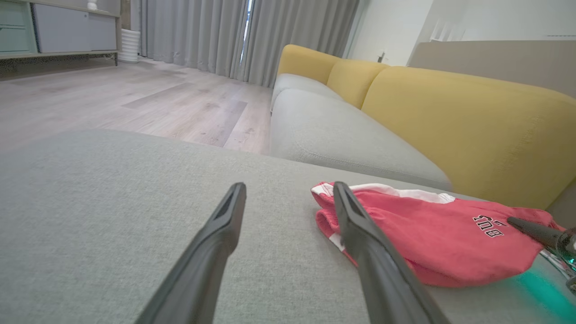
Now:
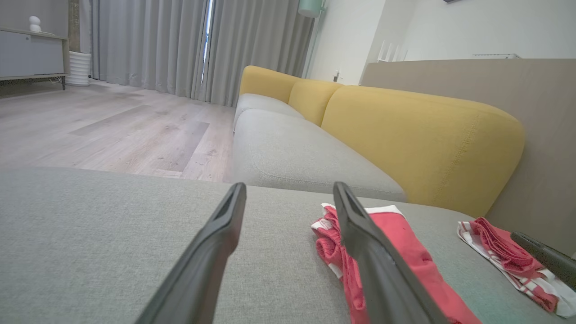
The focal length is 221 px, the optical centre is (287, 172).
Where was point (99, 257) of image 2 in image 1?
[168, 208]
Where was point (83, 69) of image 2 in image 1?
[133, 46]
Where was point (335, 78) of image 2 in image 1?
[379, 58]
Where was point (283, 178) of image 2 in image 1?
[324, 157]
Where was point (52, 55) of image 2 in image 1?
[106, 32]
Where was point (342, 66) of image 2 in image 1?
[389, 46]
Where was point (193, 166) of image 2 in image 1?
[232, 142]
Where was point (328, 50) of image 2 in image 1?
[374, 28]
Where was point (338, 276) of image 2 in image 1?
hidden
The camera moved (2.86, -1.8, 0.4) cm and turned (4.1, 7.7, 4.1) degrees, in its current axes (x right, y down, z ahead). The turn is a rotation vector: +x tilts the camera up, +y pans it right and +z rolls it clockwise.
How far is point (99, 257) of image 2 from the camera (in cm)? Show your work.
Same point in image 1: (168, 208)
Lens distortion: too large to triangulate
Depth by eye ≈ 20.2 cm
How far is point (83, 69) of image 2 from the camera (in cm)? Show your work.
Same point in image 1: (133, 46)
Lens distortion: too large to triangulate
Depth by eye ≈ 234.2 cm
